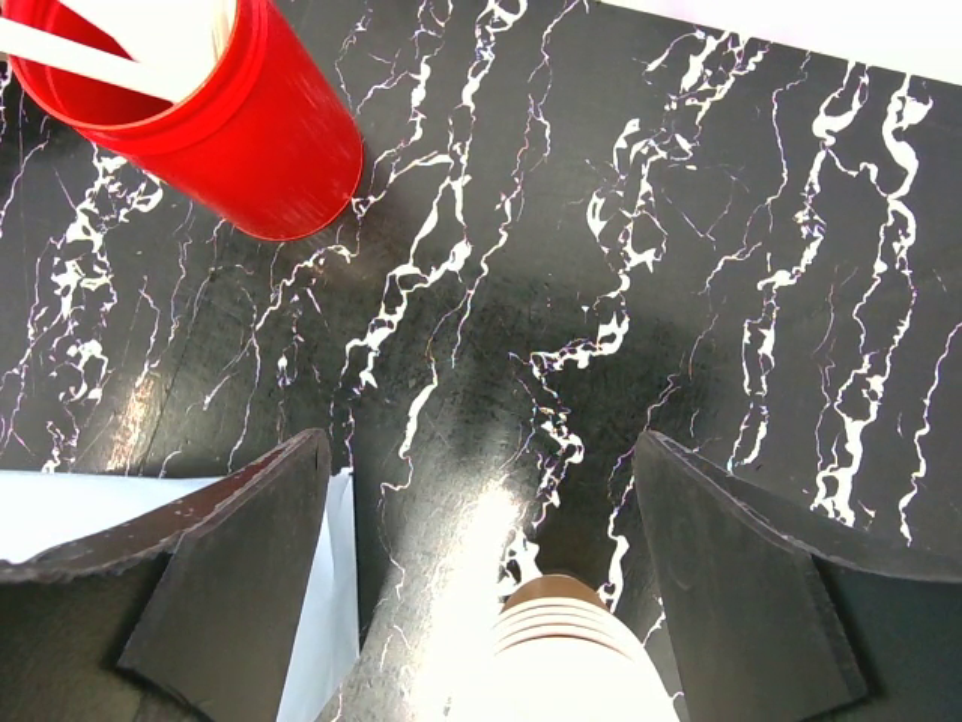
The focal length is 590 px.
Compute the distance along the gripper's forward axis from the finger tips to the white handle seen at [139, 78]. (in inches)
7.4 inches.
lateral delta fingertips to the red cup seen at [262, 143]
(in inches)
Left by 4.1 inches.
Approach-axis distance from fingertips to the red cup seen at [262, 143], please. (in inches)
7.1 inches.
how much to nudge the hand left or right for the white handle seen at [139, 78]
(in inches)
Left by 6.1 inches.
